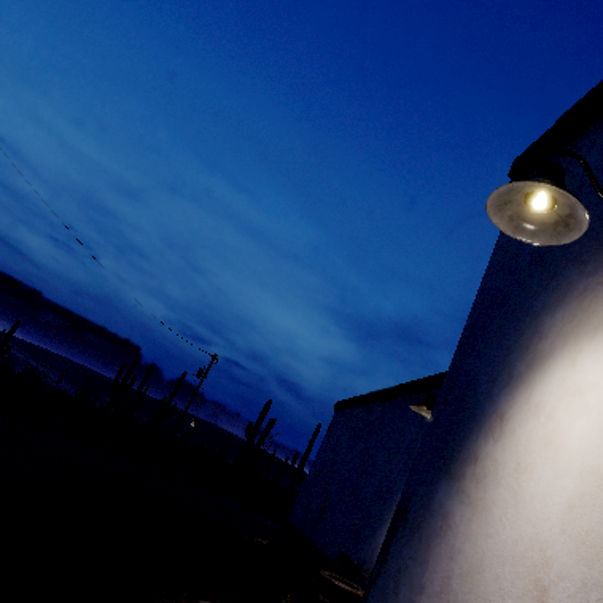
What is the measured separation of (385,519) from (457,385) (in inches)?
193

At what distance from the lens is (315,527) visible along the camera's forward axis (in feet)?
35.3

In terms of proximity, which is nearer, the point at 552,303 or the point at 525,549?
the point at 525,549

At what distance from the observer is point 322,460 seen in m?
13.2

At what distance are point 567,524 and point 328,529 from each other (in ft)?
29.0

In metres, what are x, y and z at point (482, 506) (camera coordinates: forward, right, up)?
(2.44, 0.92, -1.04)

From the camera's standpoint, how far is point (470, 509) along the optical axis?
8.33 ft

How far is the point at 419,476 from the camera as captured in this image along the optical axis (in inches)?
131

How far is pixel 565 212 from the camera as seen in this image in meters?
2.27

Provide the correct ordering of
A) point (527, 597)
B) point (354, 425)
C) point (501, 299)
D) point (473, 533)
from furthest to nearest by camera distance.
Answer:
point (354, 425), point (501, 299), point (473, 533), point (527, 597)

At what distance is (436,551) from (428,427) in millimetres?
1037

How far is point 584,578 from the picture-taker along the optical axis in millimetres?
1649

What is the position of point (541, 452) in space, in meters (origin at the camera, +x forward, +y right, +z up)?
(2.21, 1.11, -0.70)

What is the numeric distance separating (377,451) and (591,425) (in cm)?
775

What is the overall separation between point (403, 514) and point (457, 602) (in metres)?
1.00

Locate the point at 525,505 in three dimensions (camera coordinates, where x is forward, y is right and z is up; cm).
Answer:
(214, 100, -91)

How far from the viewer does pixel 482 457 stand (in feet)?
8.76

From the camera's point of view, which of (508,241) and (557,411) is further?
(508,241)

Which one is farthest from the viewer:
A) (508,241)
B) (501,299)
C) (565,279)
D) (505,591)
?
(508,241)

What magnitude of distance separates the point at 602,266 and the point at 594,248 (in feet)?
0.63

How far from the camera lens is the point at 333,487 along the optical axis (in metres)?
11.0

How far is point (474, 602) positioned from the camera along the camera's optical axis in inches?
84.4
